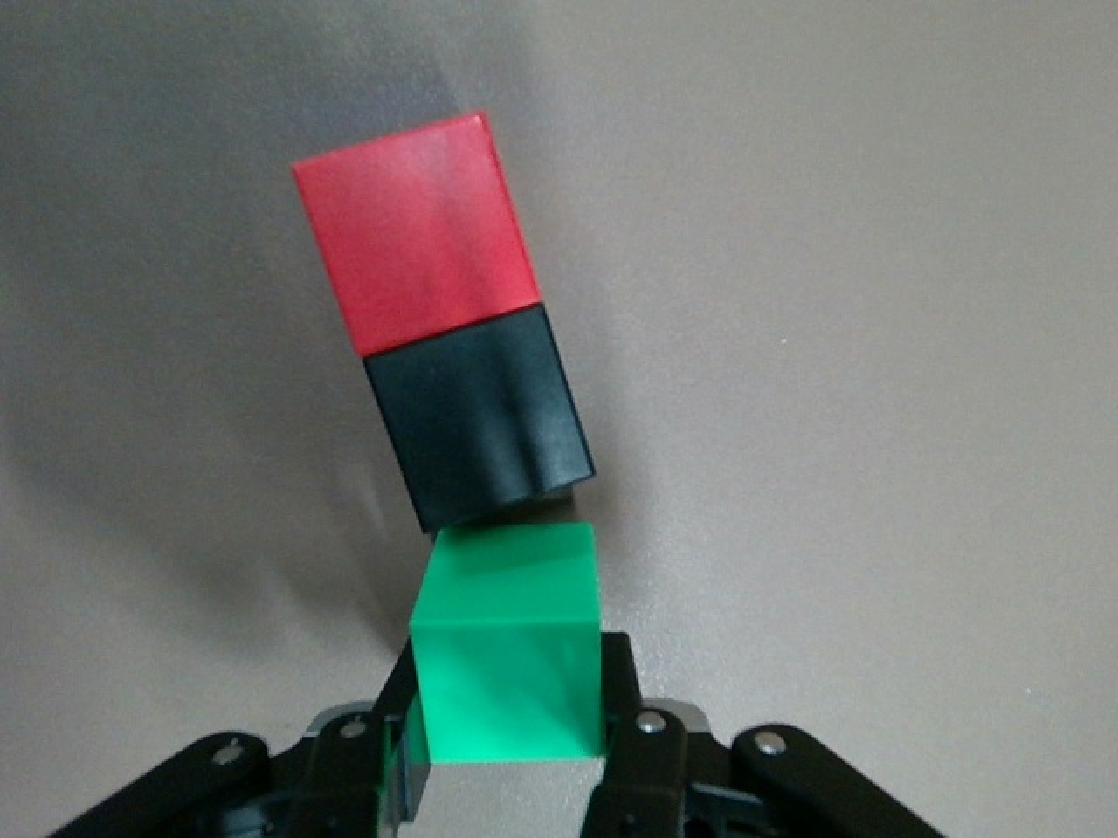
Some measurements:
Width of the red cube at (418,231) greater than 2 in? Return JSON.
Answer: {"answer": false}
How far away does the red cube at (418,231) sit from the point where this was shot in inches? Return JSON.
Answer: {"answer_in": 4.5}
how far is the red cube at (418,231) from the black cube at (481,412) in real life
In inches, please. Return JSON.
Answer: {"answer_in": 1.3}
